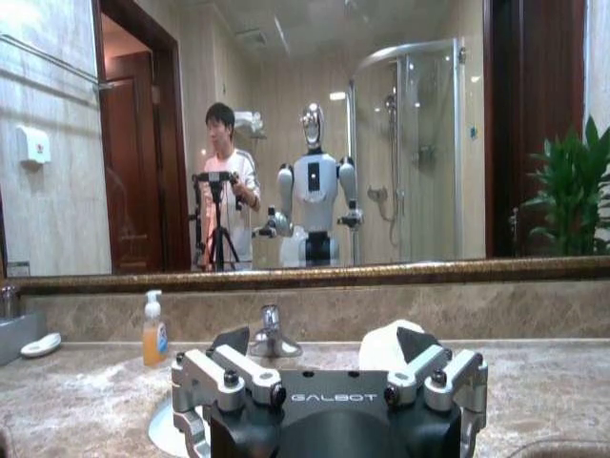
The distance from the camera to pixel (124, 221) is 94.7 inches.
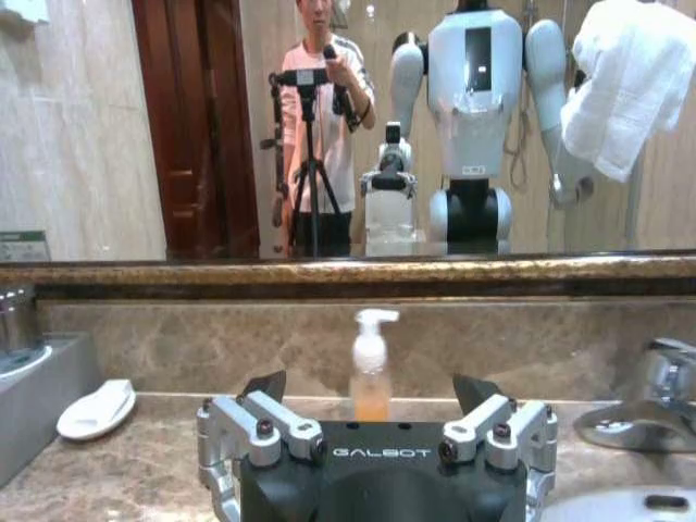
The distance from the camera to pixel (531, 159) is 109.3 inches.
